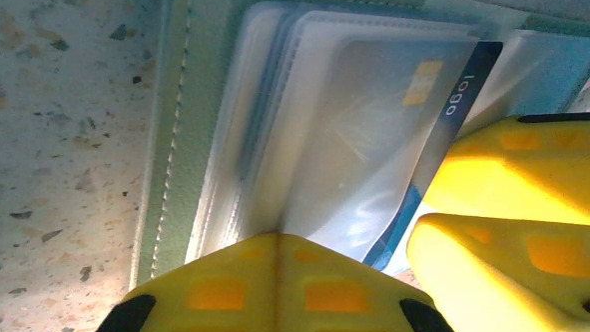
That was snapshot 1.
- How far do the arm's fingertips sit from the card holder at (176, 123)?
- 4.3 cm
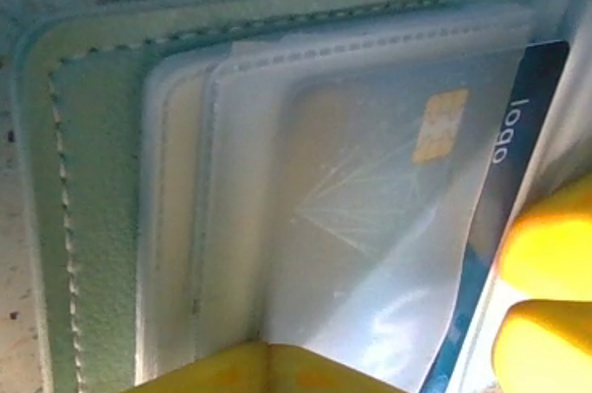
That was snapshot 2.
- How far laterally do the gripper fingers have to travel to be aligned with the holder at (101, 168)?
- Left 1.9 cm
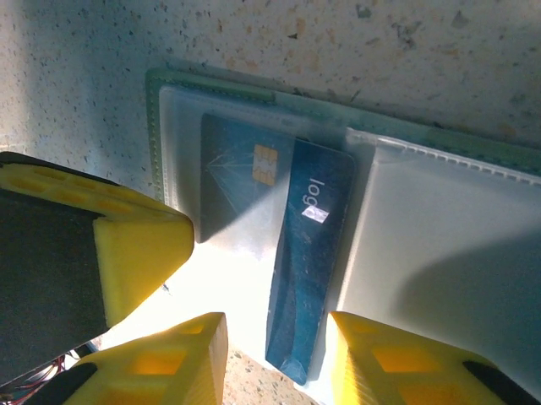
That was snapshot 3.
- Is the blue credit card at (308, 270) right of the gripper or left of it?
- Right
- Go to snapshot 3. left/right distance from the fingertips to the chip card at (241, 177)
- Left 1.2 cm
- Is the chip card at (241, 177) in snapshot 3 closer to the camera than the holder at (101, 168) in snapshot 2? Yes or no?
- No
